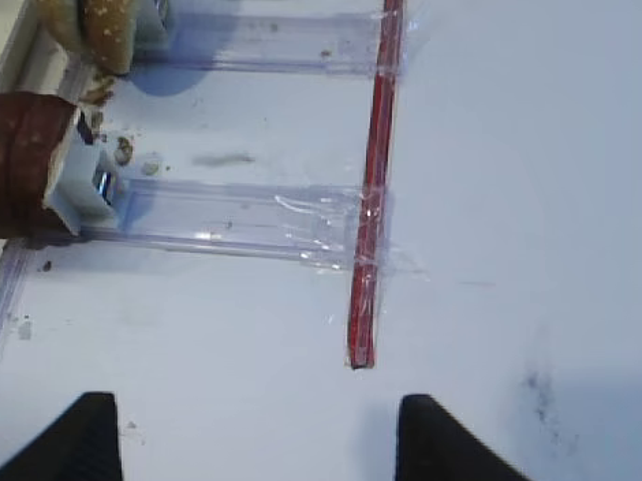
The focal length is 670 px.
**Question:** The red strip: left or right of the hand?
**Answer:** Right

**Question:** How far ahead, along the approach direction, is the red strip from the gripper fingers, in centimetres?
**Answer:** Approximately 16.3 cm

